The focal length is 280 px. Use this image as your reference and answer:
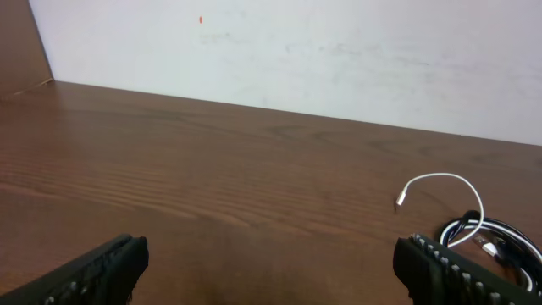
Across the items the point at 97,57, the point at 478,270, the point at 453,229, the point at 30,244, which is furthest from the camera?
the point at 97,57

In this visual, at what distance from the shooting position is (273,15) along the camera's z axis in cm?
51.3

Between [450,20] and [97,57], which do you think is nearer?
[450,20]

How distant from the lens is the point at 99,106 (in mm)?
536

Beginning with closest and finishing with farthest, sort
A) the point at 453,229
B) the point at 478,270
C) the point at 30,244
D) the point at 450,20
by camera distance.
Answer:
the point at 478,270
the point at 30,244
the point at 453,229
the point at 450,20

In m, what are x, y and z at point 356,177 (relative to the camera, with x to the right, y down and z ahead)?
(0.128, 0.038, 0.425)

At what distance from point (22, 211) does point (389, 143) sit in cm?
55.7

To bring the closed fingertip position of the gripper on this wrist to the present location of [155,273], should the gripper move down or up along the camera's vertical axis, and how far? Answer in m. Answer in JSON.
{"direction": "down", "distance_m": 0.079}

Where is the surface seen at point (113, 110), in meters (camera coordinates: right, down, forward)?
(-0.309, -0.082, 0.528)

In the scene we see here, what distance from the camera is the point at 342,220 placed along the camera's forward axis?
343 millimetres

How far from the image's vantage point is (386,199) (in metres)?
0.386

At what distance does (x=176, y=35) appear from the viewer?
1.795 feet

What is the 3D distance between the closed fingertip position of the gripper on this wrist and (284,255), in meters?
0.209

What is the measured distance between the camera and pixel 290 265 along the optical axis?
0.281 m

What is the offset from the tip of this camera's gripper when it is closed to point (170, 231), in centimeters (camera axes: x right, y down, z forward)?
(-11.1, 5.2, 20.5)

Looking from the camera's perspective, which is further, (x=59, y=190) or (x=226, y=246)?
(x=59, y=190)

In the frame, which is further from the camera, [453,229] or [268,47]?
[268,47]

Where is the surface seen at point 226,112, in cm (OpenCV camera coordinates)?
(-9.7, -8.5, 57.3)

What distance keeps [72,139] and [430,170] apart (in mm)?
588

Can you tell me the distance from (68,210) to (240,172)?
212mm

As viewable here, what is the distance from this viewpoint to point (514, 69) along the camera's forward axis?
523 millimetres

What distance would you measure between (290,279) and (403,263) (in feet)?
0.630

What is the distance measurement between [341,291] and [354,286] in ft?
0.048

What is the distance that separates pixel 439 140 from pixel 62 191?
65.5cm

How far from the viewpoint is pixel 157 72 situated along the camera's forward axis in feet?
1.936

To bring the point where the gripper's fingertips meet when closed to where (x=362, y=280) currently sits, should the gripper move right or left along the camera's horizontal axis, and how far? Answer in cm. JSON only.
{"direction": "right", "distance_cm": 9.1}

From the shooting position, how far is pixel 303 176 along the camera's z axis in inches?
16.24
